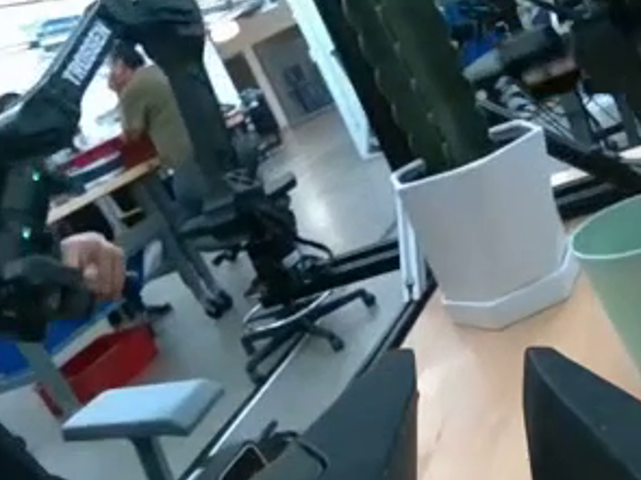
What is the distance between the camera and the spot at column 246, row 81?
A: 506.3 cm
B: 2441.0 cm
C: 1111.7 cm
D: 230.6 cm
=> A: 506.3 cm
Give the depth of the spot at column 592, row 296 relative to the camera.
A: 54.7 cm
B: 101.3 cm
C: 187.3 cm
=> A: 54.7 cm
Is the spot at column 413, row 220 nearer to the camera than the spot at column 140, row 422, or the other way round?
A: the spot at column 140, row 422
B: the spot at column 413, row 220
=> B: the spot at column 413, row 220
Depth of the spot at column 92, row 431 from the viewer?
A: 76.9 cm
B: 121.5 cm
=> A: 76.9 cm
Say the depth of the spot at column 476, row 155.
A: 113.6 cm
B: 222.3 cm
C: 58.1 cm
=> C: 58.1 cm
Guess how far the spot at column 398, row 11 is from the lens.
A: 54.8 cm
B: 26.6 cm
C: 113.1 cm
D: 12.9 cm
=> A: 54.8 cm
